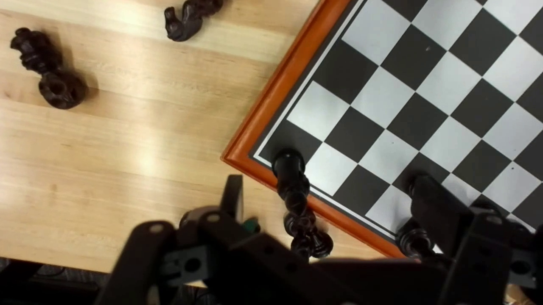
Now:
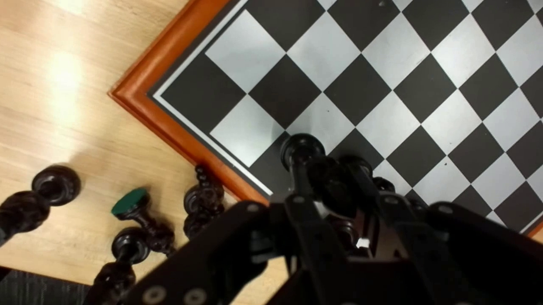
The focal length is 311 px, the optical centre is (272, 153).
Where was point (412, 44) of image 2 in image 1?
[462, 74]
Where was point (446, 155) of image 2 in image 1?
[512, 160]
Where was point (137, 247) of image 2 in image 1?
hidden
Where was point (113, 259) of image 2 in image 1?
hidden
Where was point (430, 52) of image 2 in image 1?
[481, 77]
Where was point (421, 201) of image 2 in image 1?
[492, 204]
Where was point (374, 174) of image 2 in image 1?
[442, 187]
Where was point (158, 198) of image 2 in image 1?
[264, 224]
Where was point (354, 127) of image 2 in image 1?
[418, 151]
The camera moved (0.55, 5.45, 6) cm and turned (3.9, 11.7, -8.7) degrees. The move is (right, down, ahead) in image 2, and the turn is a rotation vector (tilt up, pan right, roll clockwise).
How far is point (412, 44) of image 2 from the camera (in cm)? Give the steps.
Match in image 1: (462, 74)
Lens distortion: small
Corrected for the turn = (462, 74) rotated by (-3.9, -11.7, 8.7) degrees = (389, 124)
Parallax in y = 124 - 44 = 80 px
Pixels from centre = 124 - 153 = -29 px
Depth = (focal length * move down - pixels from centre * move ahead) / parallax = (311 * 5.45 - (-29) * 6) / 80 = (1694.95 - (-174)) / 80 = 1868.95 / 80 = 23.4 cm
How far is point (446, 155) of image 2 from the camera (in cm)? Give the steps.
Match in image 1: (512, 160)
Lens distortion: small
Corrected for the turn = (512, 160) rotated by (-3.9, -11.7, 8.7) degrees = (420, 207)
Parallax in y = 207 - 155 = 52 px
Pixels from centre = 207 - 153 = 54 px
Depth = (focal length * move down - pixels from centre * move ahead) / parallax = (311 * 5.45 - 54 * 6) / 52 = (1694.95 - 324) / 52 = 1370.95 / 52 = 26.4 cm
